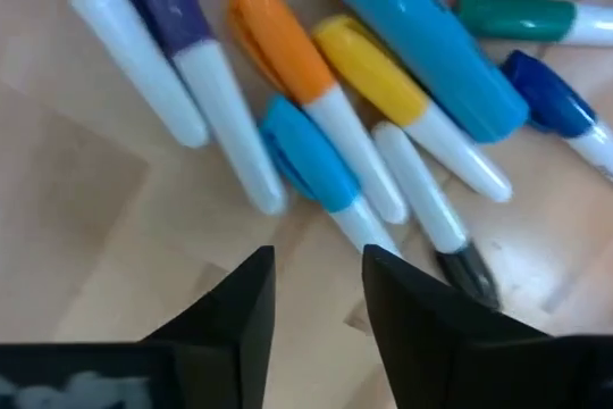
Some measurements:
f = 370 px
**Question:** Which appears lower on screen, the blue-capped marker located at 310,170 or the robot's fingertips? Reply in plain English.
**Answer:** The robot's fingertips are lower in the picture.

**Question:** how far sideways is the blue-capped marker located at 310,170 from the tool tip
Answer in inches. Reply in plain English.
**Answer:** The lateral move that lines the hand up with the blue-capped marker located at 310,170 is 0.2 in to the left.

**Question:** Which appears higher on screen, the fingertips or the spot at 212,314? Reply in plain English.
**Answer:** In the photo, the fingertips appear higher than the spot at 212,314.

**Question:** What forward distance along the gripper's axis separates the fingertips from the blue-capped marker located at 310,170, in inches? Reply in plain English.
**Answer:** The along-axis distance from the fingertips to the blue-capped marker located at 310,170 works out to 0.4 in.

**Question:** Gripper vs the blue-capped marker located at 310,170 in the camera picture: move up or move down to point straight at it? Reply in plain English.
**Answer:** In this camera frame, the fingers aim at the blue-capped marker located at 310,170 once they move up.

